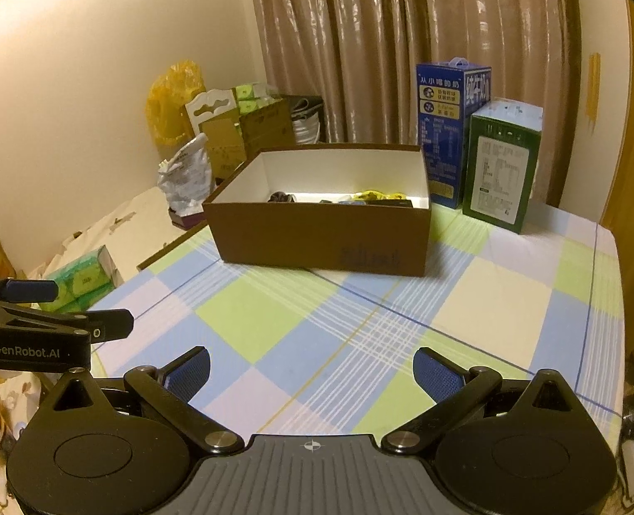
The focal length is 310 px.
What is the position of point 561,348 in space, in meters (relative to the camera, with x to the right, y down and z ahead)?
(0.316, 0.112, 0.296)

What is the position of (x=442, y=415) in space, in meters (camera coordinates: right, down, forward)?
(0.030, 0.037, 0.063)

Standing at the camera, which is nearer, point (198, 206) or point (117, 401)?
point (117, 401)

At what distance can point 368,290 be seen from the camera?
1.408ft

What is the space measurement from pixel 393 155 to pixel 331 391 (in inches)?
17.31

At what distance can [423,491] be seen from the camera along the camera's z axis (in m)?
0.040

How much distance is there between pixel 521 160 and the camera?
1.337 ft

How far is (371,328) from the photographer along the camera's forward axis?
0.378 m

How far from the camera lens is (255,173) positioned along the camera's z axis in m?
0.608

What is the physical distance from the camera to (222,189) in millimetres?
498

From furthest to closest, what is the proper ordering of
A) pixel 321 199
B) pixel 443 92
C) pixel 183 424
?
pixel 321 199
pixel 443 92
pixel 183 424

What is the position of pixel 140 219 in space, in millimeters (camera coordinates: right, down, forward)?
(-851, -195, 1329)

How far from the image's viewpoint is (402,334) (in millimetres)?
364

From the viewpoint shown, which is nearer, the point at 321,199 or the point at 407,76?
the point at 321,199

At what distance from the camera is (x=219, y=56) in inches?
61.93

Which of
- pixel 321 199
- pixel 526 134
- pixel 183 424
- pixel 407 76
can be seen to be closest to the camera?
pixel 183 424

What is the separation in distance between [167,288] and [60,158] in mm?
1362

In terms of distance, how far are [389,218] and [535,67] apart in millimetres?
1200

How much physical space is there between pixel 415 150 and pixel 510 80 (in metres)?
0.964

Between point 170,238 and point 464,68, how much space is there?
112.8cm

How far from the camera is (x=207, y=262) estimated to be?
20.70 inches

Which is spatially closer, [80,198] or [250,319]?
[250,319]

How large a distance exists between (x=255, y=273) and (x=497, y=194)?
1.427 ft
